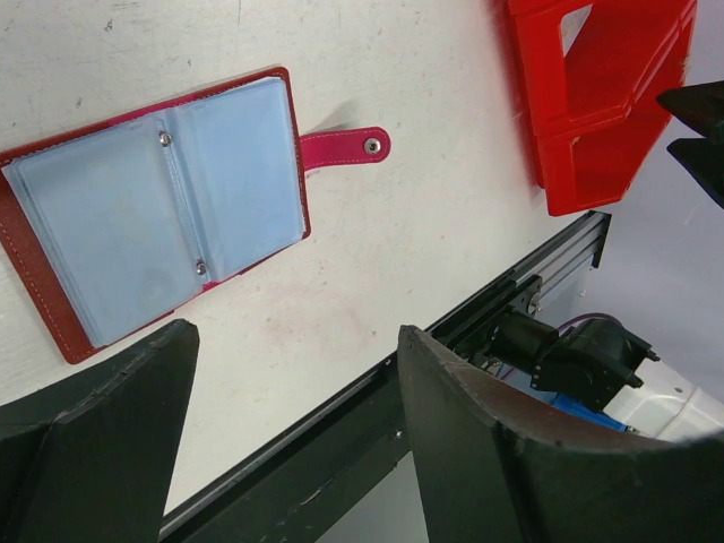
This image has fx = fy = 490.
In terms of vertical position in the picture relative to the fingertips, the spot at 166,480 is further down.
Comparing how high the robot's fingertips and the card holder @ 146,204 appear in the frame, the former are lower.
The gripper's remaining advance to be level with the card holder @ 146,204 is 9.0 cm.
